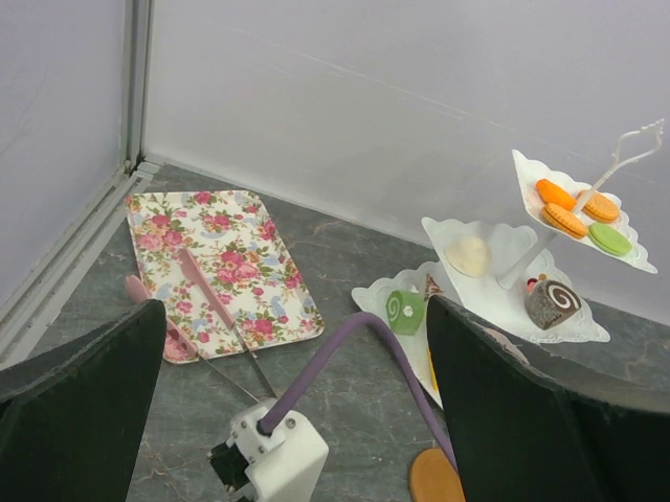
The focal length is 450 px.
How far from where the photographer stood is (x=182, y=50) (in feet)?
2.18

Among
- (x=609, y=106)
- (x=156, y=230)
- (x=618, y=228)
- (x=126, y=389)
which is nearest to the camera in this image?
(x=126, y=389)

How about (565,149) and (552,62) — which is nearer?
(552,62)

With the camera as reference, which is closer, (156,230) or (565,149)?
(156,230)

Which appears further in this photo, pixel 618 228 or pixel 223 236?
pixel 223 236

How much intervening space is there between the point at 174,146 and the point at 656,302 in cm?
94.3

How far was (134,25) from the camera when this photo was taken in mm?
621

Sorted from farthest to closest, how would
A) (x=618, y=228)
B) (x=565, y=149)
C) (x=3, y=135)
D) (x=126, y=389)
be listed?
1. (x=565, y=149)
2. (x=618, y=228)
3. (x=3, y=135)
4. (x=126, y=389)

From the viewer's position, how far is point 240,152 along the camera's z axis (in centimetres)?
76.5

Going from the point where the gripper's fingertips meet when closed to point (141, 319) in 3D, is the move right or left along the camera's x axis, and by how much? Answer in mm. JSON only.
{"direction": "left", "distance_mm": 40}

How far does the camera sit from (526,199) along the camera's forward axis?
0.48 meters

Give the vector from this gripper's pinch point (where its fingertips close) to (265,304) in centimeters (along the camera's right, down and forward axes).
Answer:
(-8.1, 5.3, 45.3)

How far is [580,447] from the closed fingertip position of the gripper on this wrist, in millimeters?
93

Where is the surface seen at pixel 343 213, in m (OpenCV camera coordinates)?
(0.013, -0.066, 0.810)

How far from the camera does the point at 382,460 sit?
506 mm

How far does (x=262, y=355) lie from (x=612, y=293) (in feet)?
2.32

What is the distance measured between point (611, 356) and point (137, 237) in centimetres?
77.5

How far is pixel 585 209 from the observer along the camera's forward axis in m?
0.53

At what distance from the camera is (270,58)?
664 millimetres

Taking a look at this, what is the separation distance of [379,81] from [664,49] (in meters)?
0.37

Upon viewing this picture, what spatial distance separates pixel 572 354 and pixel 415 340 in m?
0.29

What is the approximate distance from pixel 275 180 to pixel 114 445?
0.71 meters

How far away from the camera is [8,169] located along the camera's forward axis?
45.6cm

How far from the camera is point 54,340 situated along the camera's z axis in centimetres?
46.8

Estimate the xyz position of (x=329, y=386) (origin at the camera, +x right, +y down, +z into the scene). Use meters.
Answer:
(-0.008, 0.164, 0.548)

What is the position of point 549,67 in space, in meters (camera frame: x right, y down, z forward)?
(0.296, -0.256, 0.651)

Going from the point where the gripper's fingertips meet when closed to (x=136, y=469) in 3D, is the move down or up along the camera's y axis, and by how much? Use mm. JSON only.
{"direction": "down", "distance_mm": 187}
